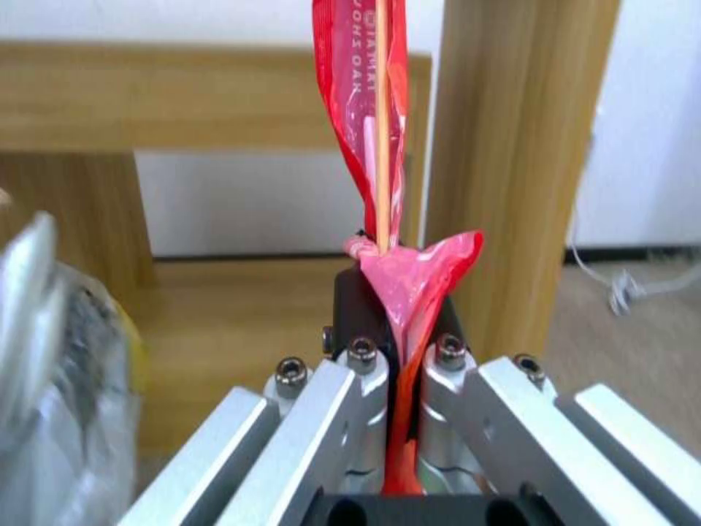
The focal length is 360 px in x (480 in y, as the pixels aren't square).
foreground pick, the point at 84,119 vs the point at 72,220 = point at 84,119
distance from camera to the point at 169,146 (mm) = 442
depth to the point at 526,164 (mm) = 378
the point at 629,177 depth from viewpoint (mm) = 1068
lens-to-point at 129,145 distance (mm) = 438
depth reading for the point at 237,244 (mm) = 1018
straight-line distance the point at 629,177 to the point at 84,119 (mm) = 1329
